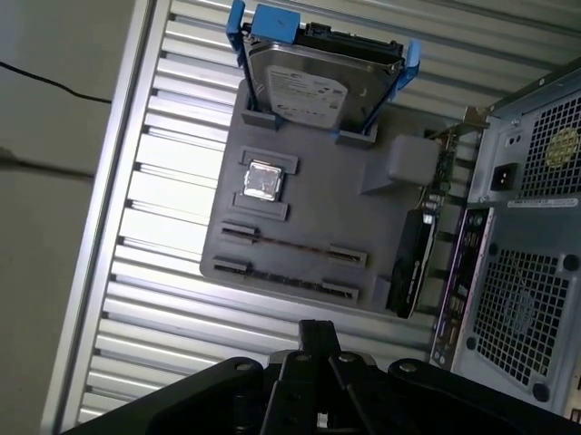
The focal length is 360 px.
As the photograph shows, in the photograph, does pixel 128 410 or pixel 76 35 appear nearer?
pixel 128 410

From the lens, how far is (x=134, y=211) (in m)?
0.369

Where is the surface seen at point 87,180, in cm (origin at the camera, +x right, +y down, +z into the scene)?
(-65.1, -13.0, 114.0)

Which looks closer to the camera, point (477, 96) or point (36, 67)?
point (477, 96)

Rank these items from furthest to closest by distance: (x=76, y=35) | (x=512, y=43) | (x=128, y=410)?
1. (x=76, y=35)
2. (x=512, y=43)
3. (x=128, y=410)

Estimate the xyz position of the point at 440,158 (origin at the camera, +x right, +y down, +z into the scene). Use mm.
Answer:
(128, -54, 306)

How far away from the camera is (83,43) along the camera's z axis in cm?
114.0

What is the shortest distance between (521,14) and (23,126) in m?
1.358

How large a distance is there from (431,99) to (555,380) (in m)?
0.272

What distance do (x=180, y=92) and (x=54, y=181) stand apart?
1013 mm

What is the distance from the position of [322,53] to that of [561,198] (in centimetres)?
18.4

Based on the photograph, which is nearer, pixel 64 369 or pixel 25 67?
pixel 64 369

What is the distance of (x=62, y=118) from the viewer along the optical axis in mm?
1145

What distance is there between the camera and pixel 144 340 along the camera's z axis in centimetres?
37.2

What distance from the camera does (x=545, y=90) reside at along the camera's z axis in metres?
0.284

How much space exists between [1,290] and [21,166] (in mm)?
410

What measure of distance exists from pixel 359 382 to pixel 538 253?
0.716ft

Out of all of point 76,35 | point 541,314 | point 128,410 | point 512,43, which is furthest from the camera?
point 76,35

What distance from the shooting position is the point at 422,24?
36.7 centimetres

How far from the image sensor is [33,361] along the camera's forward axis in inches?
45.59

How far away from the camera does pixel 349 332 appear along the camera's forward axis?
1.218 feet

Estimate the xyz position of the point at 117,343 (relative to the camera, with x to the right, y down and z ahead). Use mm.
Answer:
(-181, 127, 372)

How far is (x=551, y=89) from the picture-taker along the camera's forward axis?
27.9cm
